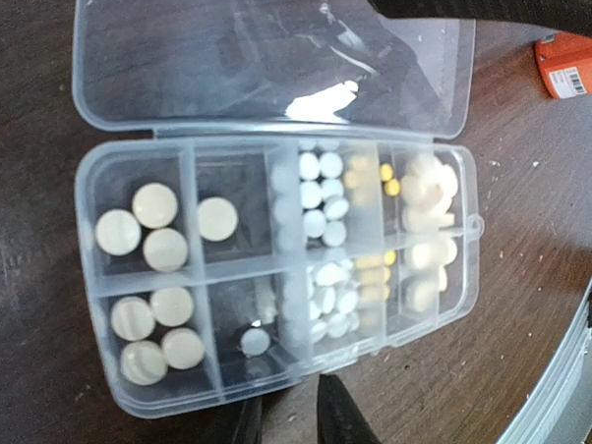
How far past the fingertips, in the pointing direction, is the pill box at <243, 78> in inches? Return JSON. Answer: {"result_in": 1.5}
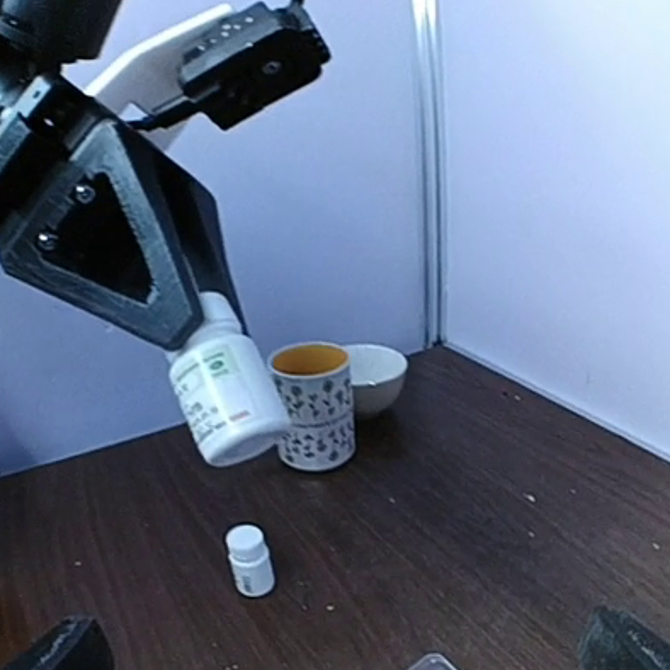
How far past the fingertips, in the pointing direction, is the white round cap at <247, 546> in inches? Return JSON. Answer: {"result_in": 10.8}
